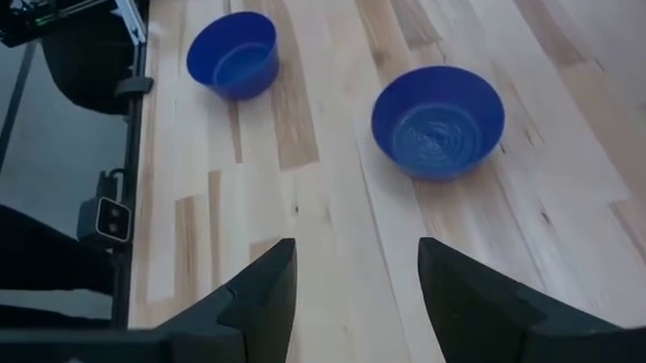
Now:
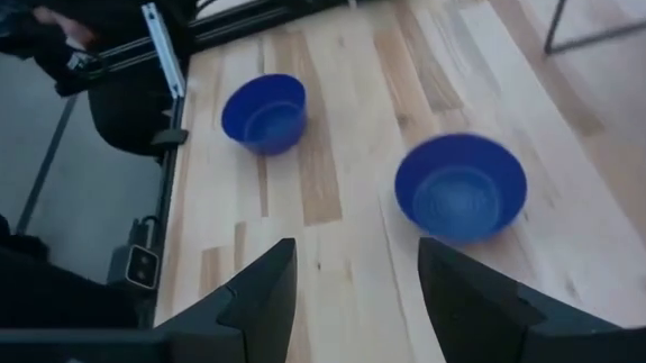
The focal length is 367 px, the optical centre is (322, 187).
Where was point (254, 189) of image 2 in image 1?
[226, 135]
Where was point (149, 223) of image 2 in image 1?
[118, 175]
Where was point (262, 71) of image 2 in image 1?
[228, 9]
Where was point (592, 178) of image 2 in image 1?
[569, 108]
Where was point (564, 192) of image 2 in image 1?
[541, 124]
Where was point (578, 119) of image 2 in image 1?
[556, 49]
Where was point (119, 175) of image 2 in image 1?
[89, 139]
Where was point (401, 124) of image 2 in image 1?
[377, 61]
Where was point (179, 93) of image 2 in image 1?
[140, 39]
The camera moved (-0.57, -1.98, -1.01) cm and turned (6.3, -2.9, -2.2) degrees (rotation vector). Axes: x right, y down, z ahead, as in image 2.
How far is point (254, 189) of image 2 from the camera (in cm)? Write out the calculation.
Match in image 1: (226, 135)
Lens distortion: small
Without the rotation = (226, 135) rotated by (-6.3, 2.9, 2.2) degrees = (248, 173)
Disparity in y = 173 − 189 = -16 px
Pixels from centre = 173 − 187 = -14 px
Depth = (focal length × move down − pixels from centre × move ahead) ÷ disparity = (367 × (-1.98) − (-14) × (-1.01)) ÷ (-16) = (-726.66 − 14.14) ÷ (-16) = -740.8 ÷ (-16) = 46.3 cm
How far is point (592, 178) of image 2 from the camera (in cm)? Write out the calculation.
Match in image 1: (569, 108)
Lens distortion: small
Without the rotation = (569, 108) rotated by (-6.3, 2.9, 2.2) degrees = (595, 157)
Disparity in y = 157 − 178 = -21 px
Pixels from centre = 157 − 187 = -30 px
Depth = (focal length × move down − pixels from centre × move ahead) ÷ disparity = (367 × (-1.98) − (-30) × (-1.01)) ÷ (-21) = (-726.66 − 30.3) ÷ (-21) = -756.96 ÷ (-21) = 36.0 cm
